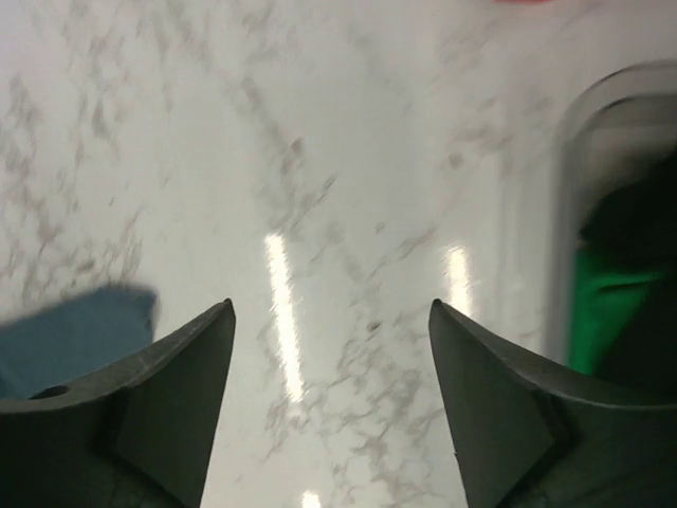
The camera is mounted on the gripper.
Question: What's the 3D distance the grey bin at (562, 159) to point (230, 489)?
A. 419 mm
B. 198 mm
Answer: A

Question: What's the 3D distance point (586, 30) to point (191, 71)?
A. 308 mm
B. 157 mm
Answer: A

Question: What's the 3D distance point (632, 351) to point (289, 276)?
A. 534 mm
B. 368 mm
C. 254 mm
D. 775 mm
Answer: C

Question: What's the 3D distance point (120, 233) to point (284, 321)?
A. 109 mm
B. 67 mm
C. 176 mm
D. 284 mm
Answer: C

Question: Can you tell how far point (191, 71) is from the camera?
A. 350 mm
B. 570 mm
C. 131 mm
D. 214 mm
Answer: A

